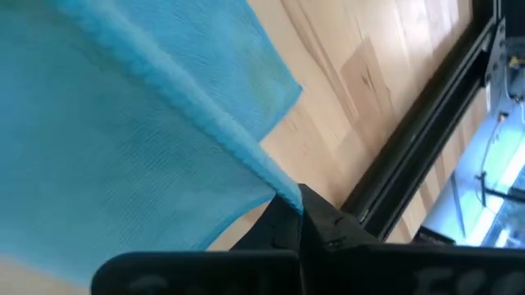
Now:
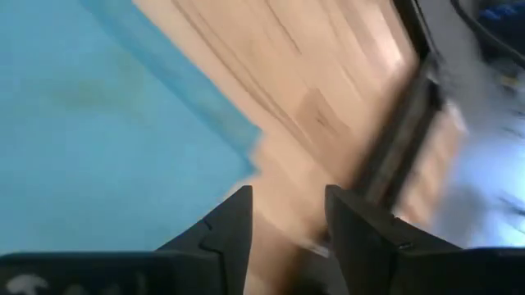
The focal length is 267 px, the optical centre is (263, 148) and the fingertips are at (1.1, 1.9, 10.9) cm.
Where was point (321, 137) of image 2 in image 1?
[362, 98]
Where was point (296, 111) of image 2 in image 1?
[344, 64]
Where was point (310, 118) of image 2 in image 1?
[356, 75]
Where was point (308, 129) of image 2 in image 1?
[351, 87]
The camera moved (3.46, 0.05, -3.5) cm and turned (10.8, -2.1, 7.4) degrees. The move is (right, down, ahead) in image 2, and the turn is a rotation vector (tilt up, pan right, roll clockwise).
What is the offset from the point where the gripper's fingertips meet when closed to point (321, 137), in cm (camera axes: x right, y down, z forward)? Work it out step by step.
Same point in image 1: (362, 98)
Lens distortion: small
Without the rotation = (362, 98) rotated by (-10.8, 2.1, -7.4) degrees = (367, 136)
Disparity in x = 367 - 321 = 46 px
Pixels from centre = 367 - 263 = 104 px
Depth = (focal length * move right - pixels from centre * move ahead) / disparity = (267 * 3.46 - 104 * (-3.5)) / 46 = (923.82 - (-364)) / 46 = 1287.82 / 46 = 28.0 cm
Right of the camera = (x - centre x) * depth / focal length = (321 - 263) * 28.0 / 267 = 6.1 cm
Down from the camera = (y - centre y) * depth / focal length = (137 - 148) * 28.0 / 267 = -1.2 cm
From the fingertips = (right, down, depth) - fingertips = (6.1, -1.2, 28.0) - (1.1, 1.9, 10.9) = (5.0, -3.1, 17.1) cm
Is that point where the fingertips would close? no
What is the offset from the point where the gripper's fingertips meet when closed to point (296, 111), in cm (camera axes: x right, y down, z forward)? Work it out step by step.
Same point in image 1: (344, 64)
Lens distortion: small
Without the rotation = (344, 64) rotated by (-10.8, 2.1, -7.4) degrees = (343, 106)
Disparity in x = 343 - 296 = 47 px
Pixels from centre = 343 - 263 = 80 px
Depth = (focal length * move right - pixels from centre * move ahead) / disparity = (267 * 3.46 - 80 * (-3.5)) / 47 = (923.82 - (-280)) / 47 = 1203.82 / 47 = 25.6 cm
Right of the camera = (x - centre x) * depth / focal length = (296 - 263) * 25.6 / 267 = 3.2 cm
Down from the camera = (y - centre y) * depth / focal length = (111 - 148) * 25.6 / 267 = -3.5 cm
From the fingertips = (right, down, depth) - fingertips = (3.2, -3.5, 25.6) - (1.1, 1.9, 10.9) = (2.1, -5.4, 14.7) cm
Is that point where the fingertips would close? no
